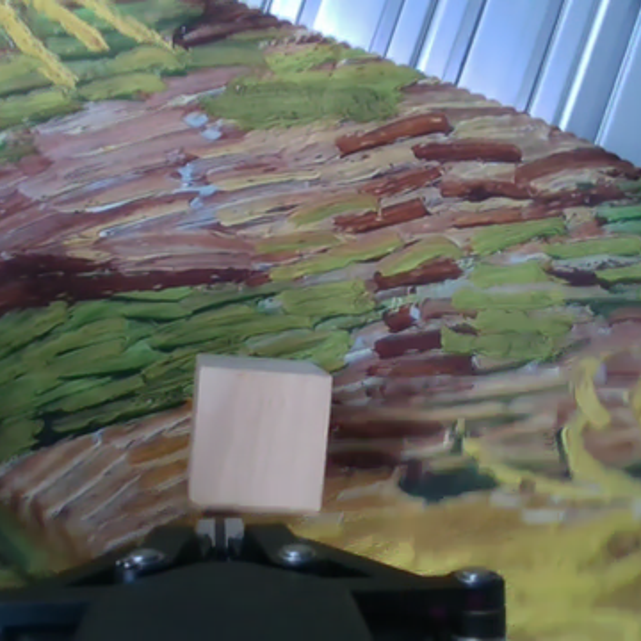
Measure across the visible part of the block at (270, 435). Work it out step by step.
Physical size ≈ 6.0 cm
Edge pixels: (193, 430), (326, 439)
Size in pixels = √((326 - 193)² + (439 - 430)²) = 133 px
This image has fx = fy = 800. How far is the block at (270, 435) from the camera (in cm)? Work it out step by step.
Distance from the camera = focal length · physical size / size in pixels = 800 · 6.0 / 133 = 36.1 cm
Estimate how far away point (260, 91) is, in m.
0.41
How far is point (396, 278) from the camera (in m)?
0.41
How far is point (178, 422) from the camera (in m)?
0.41
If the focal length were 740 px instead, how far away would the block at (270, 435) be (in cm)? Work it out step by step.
Distance from the camera = focal length · physical size / size in pixels = 740 · 6.0 / 133 = 33.4 cm
